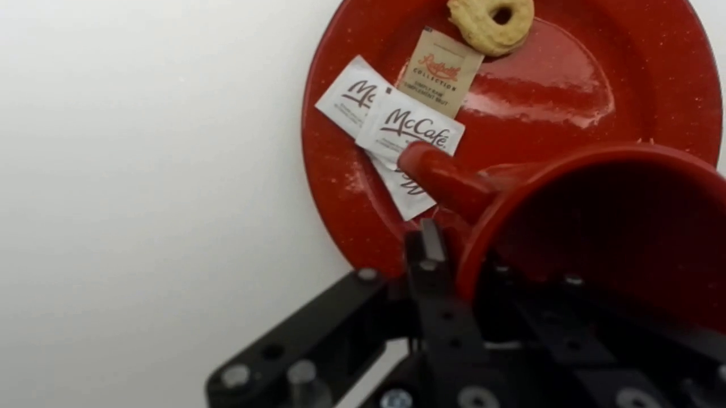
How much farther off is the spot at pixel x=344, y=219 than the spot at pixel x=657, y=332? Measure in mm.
162 millimetres, approximately.
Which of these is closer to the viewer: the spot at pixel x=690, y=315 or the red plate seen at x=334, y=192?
Closer: the spot at pixel x=690, y=315
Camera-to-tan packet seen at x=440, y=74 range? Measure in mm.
The depth is 266 millimetres.
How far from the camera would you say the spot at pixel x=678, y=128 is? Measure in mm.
258 millimetres.
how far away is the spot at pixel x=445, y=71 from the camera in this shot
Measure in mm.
Around 266 millimetres.
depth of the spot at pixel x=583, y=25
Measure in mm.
265 millimetres.
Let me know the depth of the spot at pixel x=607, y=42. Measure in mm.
Roughly 265 millimetres.
